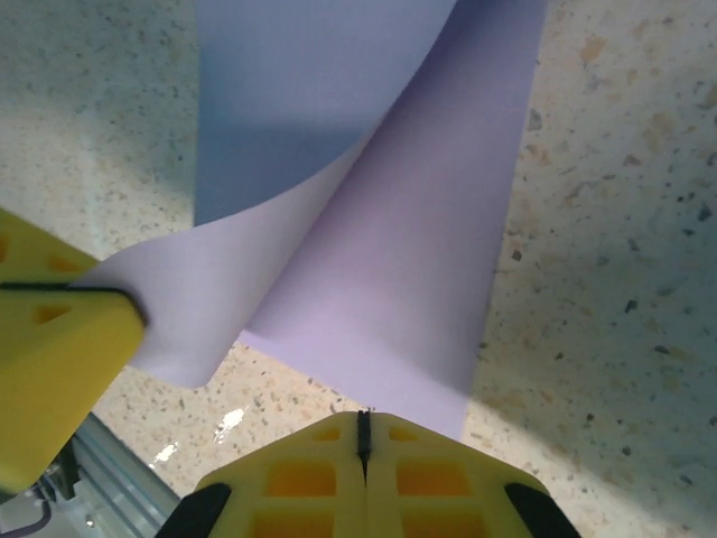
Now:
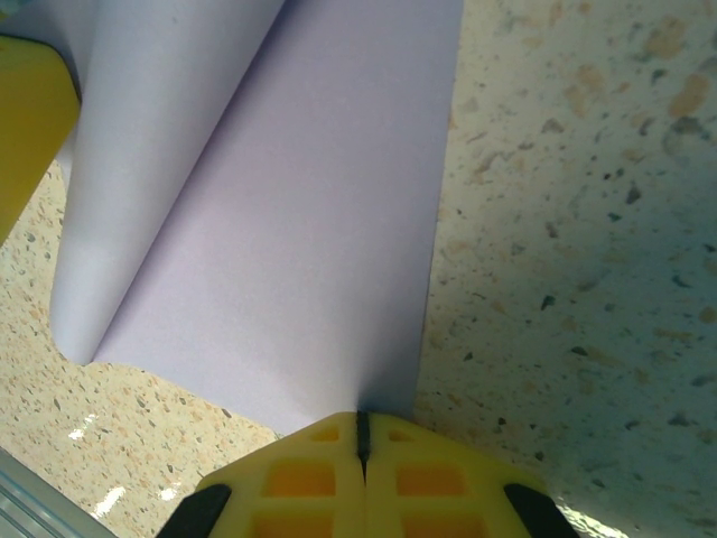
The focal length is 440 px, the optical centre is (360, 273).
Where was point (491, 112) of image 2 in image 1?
[579, 151]
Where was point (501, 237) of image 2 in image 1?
[588, 250]
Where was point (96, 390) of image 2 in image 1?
[219, 391]
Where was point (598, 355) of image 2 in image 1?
[680, 354]
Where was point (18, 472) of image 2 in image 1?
[136, 468]
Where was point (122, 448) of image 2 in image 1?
[234, 446]
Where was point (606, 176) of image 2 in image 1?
[679, 199]
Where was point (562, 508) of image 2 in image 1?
[652, 505]
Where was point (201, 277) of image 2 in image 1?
[326, 289]
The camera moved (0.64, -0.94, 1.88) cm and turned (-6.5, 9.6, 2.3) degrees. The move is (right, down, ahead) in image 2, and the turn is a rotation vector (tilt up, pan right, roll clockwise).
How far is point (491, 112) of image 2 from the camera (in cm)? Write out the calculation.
Match in image 1: (579, 151)
Lens distortion: small
Corrected for the turn = (579, 151) rotated by (6.5, -9.6, -2.3) degrees = (494, 98)
Shift in y = 98 − 112 = -14 px
Pixels from centre = 98 − 273 = -175 px
Depth = (focal length × move down − pixels from centre × move ahead) ÷ shift = (440 × (-0.94) − (-175) × 1.88) ÷ (-14) = (-413.6 − (-329)) ÷ (-14) = -84.6 ÷ (-14) = 6.0 cm
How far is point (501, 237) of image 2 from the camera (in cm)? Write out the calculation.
Match in image 1: (588, 250)
Lens distortion: small
Corrected for the turn = (588, 250) rotated by (6.5, -9.6, -2.3) degrees = (501, 195)
Shift in y = 195 − 237 = -42 px
Pixels from centre = 195 − 273 = -78 px
Depth = (focal length × move down − pixels from centre × move ahead) ÷ shift = (440 × (-0.94) − (-78) × 1.88) ÷ (-42) = (-413.6 − (-146.64)) ÷ (-42) = -266.96 ÷ (-42) = 6.4 cm
